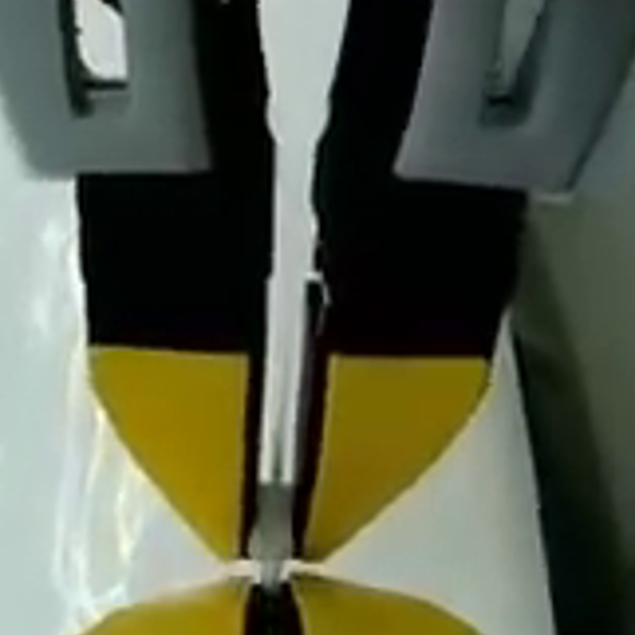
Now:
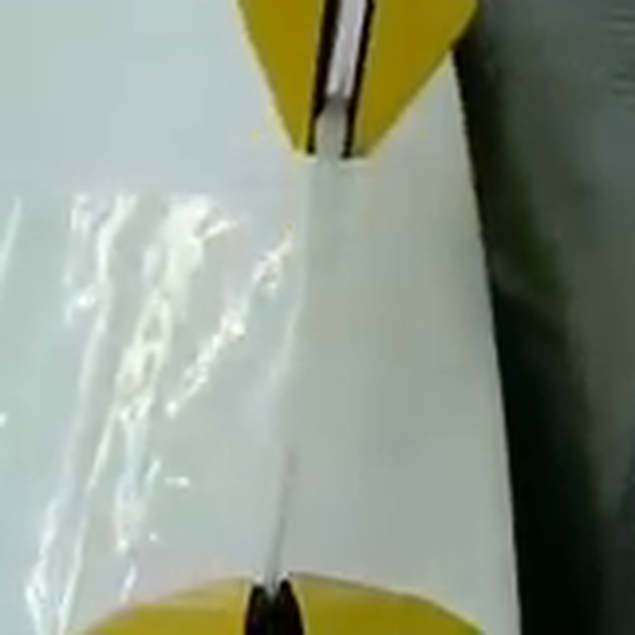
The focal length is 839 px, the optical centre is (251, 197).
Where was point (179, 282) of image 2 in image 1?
hidden
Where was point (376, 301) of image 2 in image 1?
hidden
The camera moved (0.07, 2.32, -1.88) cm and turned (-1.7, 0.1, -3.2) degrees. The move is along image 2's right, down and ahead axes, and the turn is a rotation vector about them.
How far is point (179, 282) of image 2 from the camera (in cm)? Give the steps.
Same point in image 1: hidden, so can't triangulate
Depth ≈ 26.1 cm
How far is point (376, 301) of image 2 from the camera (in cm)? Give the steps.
Same point in image 1: hidden, so can't triangulate
Depth ≈ 23.7 cm
